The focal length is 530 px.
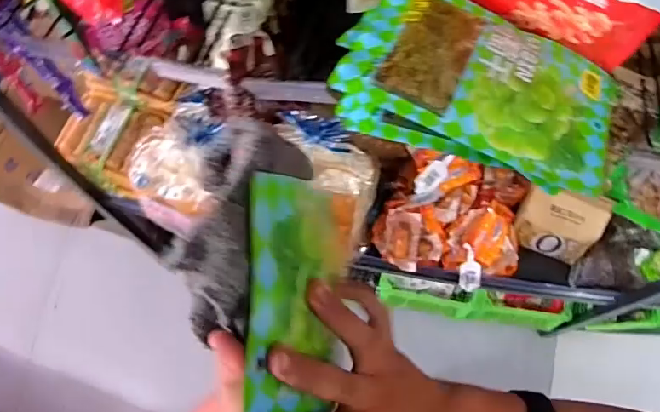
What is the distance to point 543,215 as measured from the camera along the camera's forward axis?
36.67 inches

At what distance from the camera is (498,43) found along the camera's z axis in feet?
1.512

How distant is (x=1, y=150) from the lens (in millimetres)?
1396

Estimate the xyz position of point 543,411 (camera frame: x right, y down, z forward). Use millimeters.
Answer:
(156, 159, 348)

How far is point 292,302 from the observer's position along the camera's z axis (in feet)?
0.840

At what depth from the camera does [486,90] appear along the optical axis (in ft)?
1.439

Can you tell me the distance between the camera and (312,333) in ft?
0.905

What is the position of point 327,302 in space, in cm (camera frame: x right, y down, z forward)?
(-0.1, 5.0, 27.2)

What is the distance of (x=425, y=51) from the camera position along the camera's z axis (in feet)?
1.489

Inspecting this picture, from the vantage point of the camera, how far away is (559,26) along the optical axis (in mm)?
464

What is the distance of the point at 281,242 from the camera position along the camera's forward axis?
0.246 m

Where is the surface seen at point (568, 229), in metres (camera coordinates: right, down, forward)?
(0.449, 0.056, 0.920)
